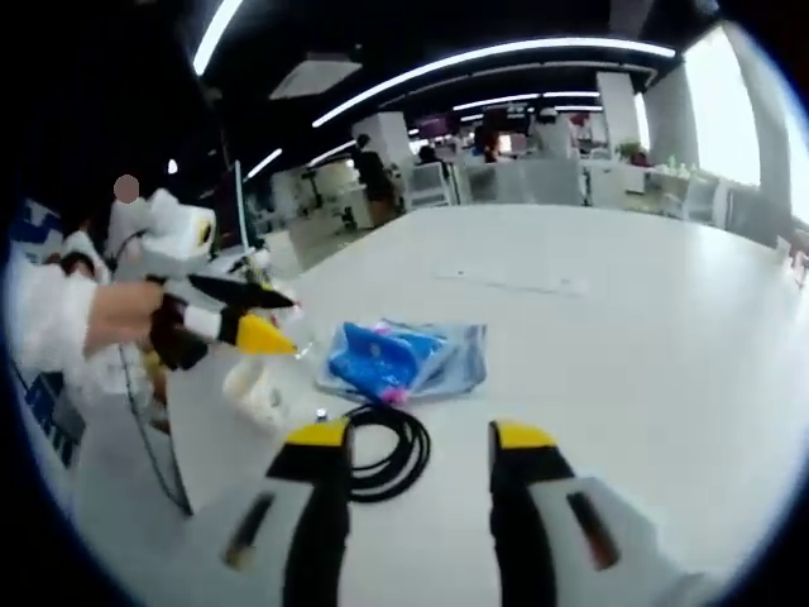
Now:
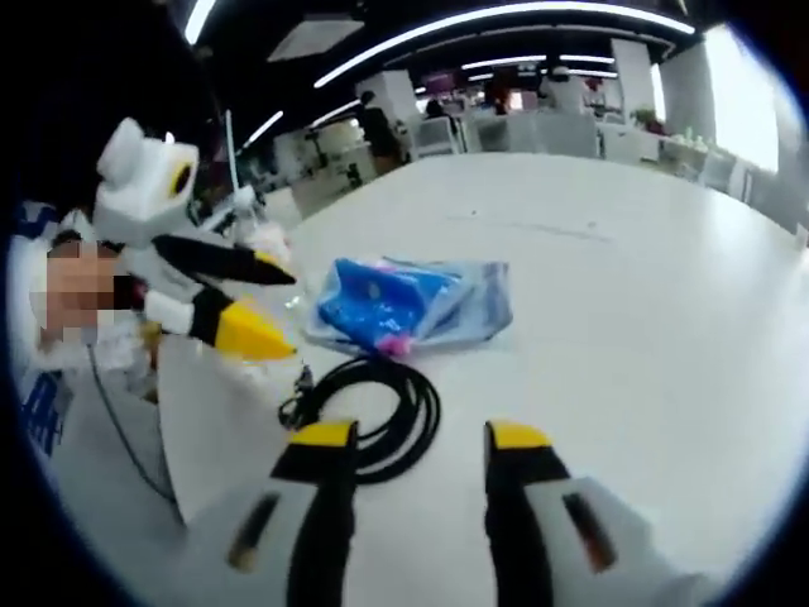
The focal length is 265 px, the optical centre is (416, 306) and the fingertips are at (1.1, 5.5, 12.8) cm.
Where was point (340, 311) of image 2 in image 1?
[348, 366]
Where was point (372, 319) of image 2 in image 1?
[375, 374]
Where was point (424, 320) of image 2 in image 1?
[417, 376]
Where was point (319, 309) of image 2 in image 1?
[329, 363]
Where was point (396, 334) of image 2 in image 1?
[395, 387]
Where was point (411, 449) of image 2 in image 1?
[407, 476]
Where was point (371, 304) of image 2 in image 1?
[373, 361]
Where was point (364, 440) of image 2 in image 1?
[367, 470]
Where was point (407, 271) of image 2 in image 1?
[402, 333]
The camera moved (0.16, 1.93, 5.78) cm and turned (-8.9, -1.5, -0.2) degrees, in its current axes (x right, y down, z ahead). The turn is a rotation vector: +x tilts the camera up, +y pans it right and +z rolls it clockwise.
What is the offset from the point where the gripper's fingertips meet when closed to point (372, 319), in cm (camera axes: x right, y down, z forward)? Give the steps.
Match in image 1: (375, 374)
Lens distortion: too large to triangulate
Estimated depth ≈ 24.4 cm
Right of the camera = (x − centre x) × depth ÷ focal length = (372 − 416) × 24.4 ÷ 265 = -4.1 cm
Down from the camera = (y − centre y) × depth ÷ focal length = (319 − 306) × 24.4 ÷ 265 = 1.2 cm
Offset = (right, down, depth) − fingertips = (-4.1, 1.2, 24.4) − (1.1, 5.5, 12.8) = (-5.2, -4.3, 11.6) cm
Between the fingers? no
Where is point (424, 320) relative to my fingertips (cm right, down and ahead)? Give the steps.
Match in image 1: (417, 376)
Lens distortion: too large to triangulate
Estimated depth ≈ 20.5 cm
Right of the camera = (x − centre x) × depth ÷ focal length = (424 − 416) × 20.5 ÷ 265 = 0.6 cm
Down from the camera = (y − centre y) × depth ÷ focal length = (320 − 306) × 20.5 ÷ 265 = 1.1 cm
Offset = (right, down, depth) − fingertips = (0.6, 1.1, 20.5) − (1.1, 5.5, 12.8) = (-0.5, -4.4, 7.7) cm
Between the fingers? no
